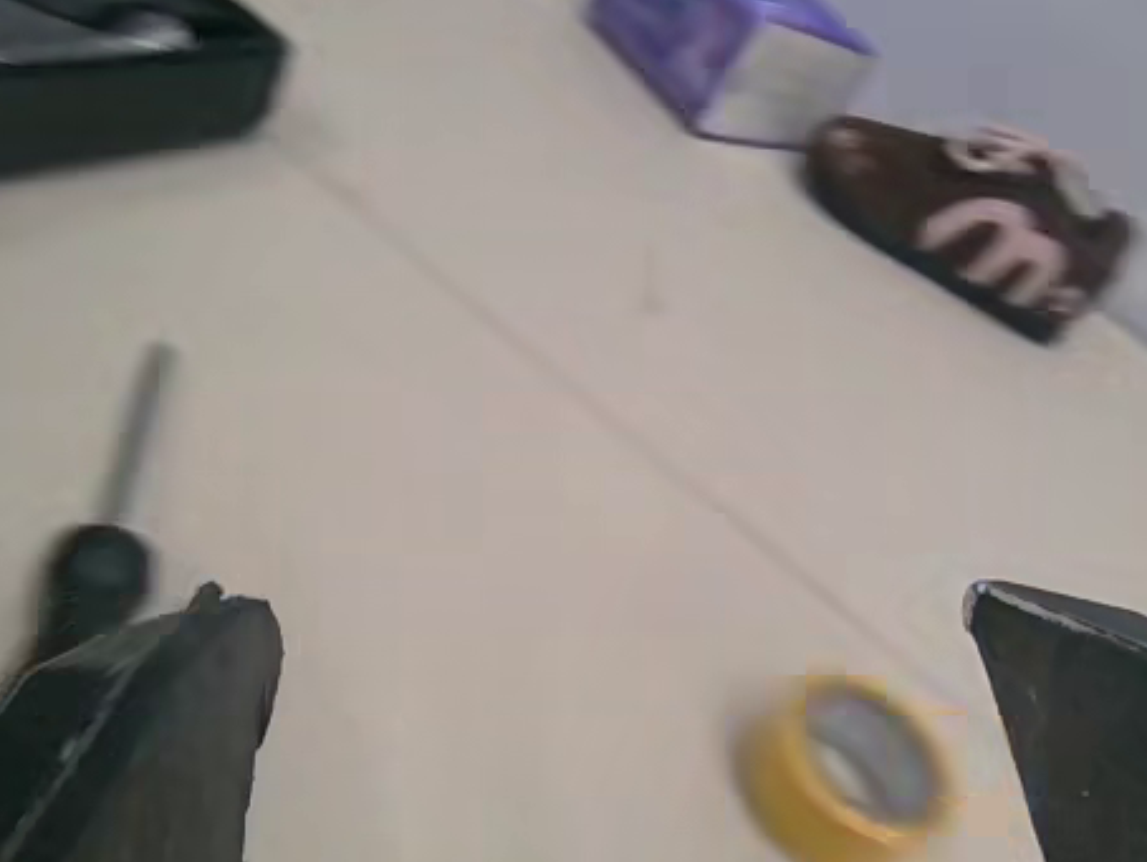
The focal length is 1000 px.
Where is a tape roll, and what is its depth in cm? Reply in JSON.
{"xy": [847, 779], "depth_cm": 22.2}
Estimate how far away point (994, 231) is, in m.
0.48
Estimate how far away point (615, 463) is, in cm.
29.1
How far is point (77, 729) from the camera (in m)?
0.06
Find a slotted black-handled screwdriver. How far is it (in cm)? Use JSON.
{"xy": [99, 564], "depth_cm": 18.3}
